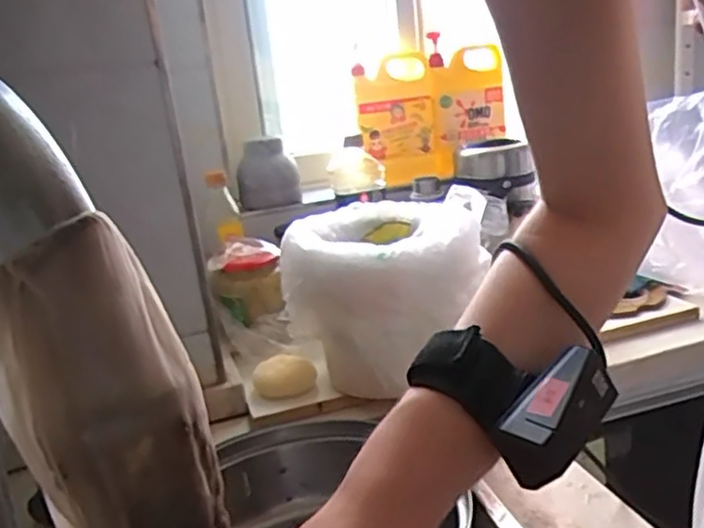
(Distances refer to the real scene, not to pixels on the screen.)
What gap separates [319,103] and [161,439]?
1079mm

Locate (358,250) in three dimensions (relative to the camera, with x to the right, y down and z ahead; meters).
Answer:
(0.007, -0.014, 0.706)

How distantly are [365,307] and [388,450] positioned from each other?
42.4 centimetres

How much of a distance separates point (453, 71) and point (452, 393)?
3.186 feet

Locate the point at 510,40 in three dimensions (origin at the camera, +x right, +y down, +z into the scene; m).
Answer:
(0.075, -0.106, 0.320)

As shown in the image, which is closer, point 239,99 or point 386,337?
point 386,337

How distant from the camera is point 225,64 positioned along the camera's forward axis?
3.606 ft

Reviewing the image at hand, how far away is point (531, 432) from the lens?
0.288 metres

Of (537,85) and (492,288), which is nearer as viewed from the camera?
(537,85)

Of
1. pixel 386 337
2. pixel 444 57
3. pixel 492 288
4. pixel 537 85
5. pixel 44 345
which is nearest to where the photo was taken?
pixel 44 345

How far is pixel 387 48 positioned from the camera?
1.190 m

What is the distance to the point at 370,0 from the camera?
118.3 cm

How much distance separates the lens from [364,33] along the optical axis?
1190 millimetres

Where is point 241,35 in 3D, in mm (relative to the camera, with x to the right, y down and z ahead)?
(-181, -377, 1138)

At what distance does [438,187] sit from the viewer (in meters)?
1.116

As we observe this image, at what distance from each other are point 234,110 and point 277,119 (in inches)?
4.26

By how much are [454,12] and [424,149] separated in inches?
9.87

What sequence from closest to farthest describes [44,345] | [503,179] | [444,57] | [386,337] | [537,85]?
[44,345], [537,85], [386,337], [503,179], [444,57]

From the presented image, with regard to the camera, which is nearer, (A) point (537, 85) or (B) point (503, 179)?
(A) point (537, 85)

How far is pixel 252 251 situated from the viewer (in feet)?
3.058

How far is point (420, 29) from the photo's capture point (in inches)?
47.33

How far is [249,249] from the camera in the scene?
3.051 feet

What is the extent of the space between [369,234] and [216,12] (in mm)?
471
